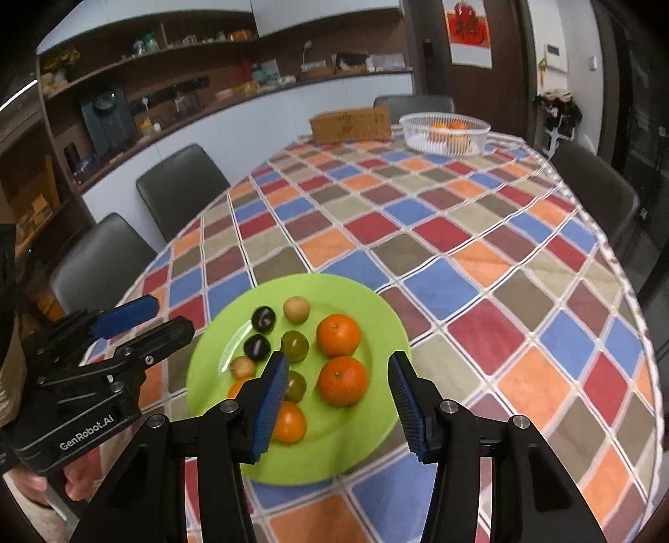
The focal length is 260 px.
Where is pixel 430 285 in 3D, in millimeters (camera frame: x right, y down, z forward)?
(104, -3, 281)

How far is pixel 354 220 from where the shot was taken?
1.297 feet

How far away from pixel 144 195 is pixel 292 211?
73.3cm

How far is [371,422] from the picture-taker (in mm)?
176

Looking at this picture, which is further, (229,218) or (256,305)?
(229,218)

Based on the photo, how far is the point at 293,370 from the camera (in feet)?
0.762

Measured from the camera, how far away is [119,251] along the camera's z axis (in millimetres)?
603

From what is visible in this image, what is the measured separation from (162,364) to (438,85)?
2321 millimetres

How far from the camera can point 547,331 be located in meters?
0.207

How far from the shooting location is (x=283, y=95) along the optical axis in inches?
56.74

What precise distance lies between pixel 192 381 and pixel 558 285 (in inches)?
17.36

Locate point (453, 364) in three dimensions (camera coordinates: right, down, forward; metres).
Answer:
(0.105, 0.070, 0.212)

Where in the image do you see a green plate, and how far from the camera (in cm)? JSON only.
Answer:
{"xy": [376, 317], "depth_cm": 24.3}

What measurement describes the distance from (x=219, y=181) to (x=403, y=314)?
1063mm

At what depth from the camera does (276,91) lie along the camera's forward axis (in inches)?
53.70

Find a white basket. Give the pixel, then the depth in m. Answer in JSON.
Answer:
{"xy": [444, 130], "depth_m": 0.488}

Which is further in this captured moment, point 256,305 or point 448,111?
point 448,111

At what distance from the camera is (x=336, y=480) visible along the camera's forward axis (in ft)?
0.527

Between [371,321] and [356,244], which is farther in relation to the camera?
[356,244]
